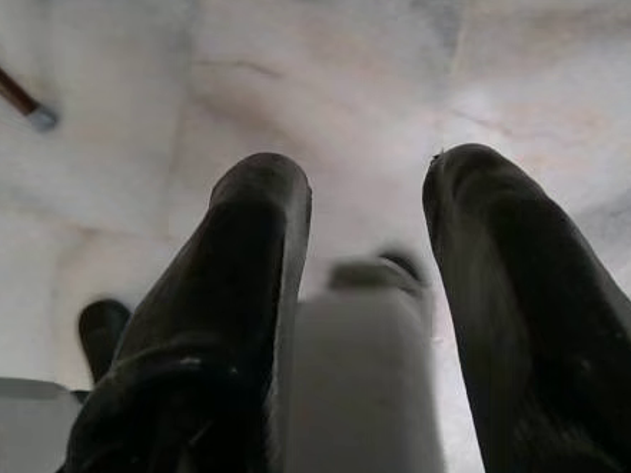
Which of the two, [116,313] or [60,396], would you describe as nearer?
[60,396]

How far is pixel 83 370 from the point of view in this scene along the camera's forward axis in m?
0.692

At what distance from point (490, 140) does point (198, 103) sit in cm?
32.7

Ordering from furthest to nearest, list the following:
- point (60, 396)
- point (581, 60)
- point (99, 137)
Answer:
point (99, 137) > point (581, 60) > point (60, 396)

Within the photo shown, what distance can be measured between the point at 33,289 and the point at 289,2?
0.436 m

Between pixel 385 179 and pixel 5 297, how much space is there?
0.456 m

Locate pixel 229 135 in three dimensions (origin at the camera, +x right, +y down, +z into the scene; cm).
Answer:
(-9.5, -11.4, 65.9)

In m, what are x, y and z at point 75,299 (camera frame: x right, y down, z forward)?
(-0.274, 0.072, 0.688)

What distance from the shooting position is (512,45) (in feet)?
2.006

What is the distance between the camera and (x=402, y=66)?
2.063 feet

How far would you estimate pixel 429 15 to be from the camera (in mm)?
621

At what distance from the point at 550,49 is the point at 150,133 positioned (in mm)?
449

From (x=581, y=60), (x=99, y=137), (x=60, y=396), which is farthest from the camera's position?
(x=99, y=137)

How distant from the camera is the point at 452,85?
0.624m

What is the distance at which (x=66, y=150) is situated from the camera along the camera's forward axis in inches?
26.73

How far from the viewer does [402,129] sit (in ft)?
2.084

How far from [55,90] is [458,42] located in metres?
0.456

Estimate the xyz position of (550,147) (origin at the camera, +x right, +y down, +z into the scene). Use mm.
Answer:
(256, -97, 617)

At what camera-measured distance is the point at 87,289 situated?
687 mm

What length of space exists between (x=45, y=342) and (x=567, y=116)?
25.18 inches

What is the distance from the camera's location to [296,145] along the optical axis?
651 millimetres

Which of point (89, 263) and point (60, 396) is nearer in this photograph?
point (60, 396)
